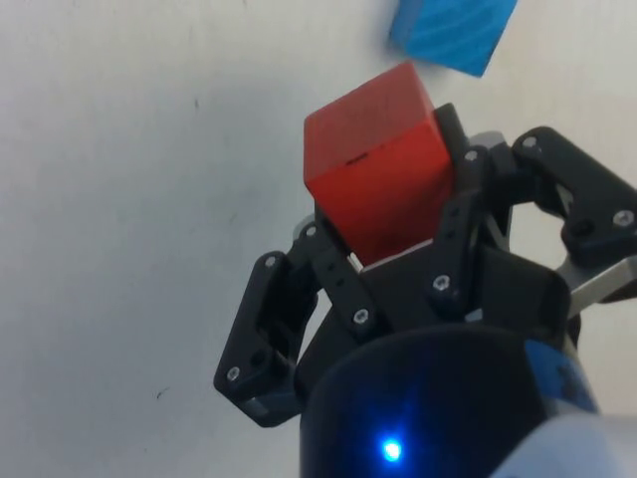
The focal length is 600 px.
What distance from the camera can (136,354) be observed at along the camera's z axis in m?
0.49

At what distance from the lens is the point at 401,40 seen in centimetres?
34.7

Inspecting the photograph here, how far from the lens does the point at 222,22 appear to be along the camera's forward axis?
369 mm

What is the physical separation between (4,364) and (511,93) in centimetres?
43.1

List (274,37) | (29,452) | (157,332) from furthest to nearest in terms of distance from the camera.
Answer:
(29,452) > (157,332) > (274,37)

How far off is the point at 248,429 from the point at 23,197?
26.9 centimetres

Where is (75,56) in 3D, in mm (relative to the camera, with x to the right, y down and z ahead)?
(-149, -118, 372)

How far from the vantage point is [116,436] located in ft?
1.74

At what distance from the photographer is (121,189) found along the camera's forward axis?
417mm

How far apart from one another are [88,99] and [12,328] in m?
0.20

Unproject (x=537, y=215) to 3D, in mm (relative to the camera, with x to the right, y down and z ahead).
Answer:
(162, -25, 455)

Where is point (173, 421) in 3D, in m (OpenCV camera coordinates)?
(-0.127, 0.149, 0.527)

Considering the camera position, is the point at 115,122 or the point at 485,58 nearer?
the point at 485,58

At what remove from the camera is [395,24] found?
14.59 inches

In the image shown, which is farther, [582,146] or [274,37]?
[582,146]

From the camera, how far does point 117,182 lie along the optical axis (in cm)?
41.5

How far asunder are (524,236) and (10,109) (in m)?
0.37

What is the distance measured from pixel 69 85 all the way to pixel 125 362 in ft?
0.73

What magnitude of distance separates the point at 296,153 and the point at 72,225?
16.5cm

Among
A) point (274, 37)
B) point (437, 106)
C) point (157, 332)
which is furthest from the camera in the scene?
point (157, 332)

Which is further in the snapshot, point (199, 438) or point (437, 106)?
point (199, 438)

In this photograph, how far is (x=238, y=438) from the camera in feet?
1.78

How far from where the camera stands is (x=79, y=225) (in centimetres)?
42.8
